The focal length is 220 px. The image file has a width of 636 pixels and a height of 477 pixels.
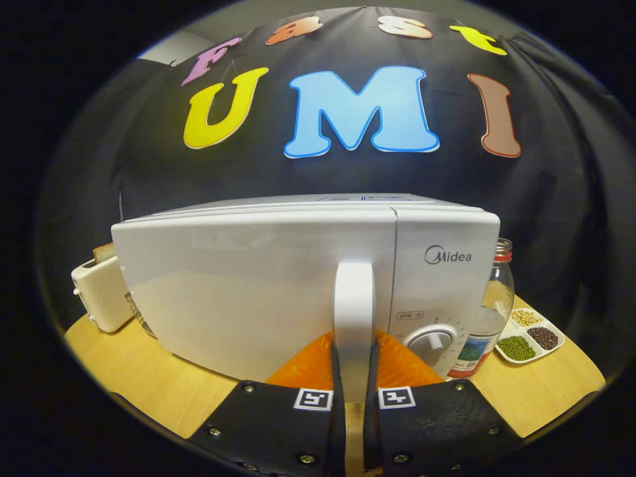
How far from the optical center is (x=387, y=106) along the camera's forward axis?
0.377 meters

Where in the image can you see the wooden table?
(144, 383)

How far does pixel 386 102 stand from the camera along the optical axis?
0.375 m

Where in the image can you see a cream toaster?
(99, 291)

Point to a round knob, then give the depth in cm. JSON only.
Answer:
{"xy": [432, 344], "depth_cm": 11.3}

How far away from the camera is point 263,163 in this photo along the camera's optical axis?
1.597ft

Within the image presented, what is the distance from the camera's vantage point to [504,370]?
149 millimetres

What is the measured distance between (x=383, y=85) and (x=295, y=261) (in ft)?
1.683

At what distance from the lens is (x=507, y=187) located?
34.6 cm

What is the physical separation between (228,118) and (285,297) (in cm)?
60.4

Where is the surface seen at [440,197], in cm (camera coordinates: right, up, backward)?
(25.4, 10.3, -39.9)

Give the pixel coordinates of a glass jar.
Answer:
(493, 311)

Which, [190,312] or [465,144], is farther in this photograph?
[465,144]

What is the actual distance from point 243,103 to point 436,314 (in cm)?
66.9

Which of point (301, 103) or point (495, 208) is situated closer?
point (495, 208)

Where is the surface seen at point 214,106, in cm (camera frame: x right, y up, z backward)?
(-34.2, 45.9, -48.9)

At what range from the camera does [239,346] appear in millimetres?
157

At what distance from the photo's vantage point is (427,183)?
399mm

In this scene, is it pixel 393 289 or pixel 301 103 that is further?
pixel 301 103

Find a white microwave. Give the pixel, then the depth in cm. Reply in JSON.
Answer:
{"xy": [244, 291], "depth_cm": 13.5}

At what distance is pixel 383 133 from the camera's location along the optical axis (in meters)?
0.396

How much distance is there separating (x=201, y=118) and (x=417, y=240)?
0.735m
